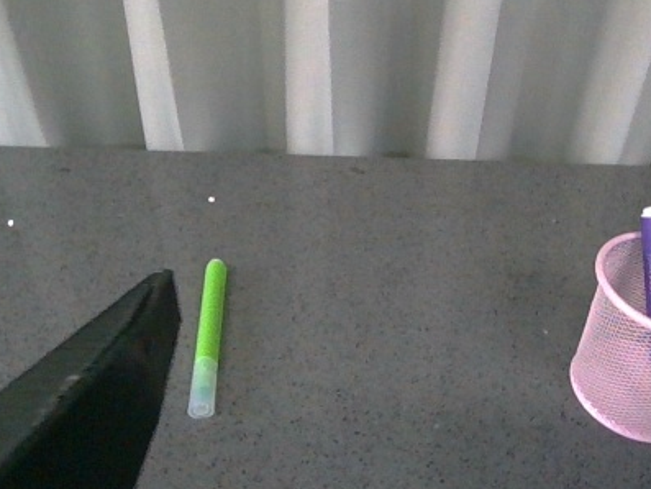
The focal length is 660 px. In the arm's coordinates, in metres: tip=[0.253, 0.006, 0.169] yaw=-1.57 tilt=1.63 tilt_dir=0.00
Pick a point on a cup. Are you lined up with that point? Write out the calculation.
Cup: pixel (640, 340)
Spot straight below the gripper: below the picture
Error right in the picture: about 0.148 m
Error up in the picture: about 0.195 m
Picture right, in the arm's axes = (cos(yaw), sin(yaw)) = (cos(-1.57), sin(-1.57)) = (0.001, -1.000)
Picture up, in the arm's axes = (-sin(yaw), cos(yaw)) = (1.000, 0.001)
Move = error right * picture right + error up * picture up = 0.148 * (0.001, -1.000) + 0.195 * (1.000, 0.001) = (0.195, -0.148) m
New position = tip + move = (0.253, 0.006) + (0.195, -0.148) = (0.448, -0.142) m
Distance to move = sqrt(0.195^2 + (-0.148)^2) = 0.245 m
Lined up (within 0.02 m)? 0.245 >= 0.02, so no
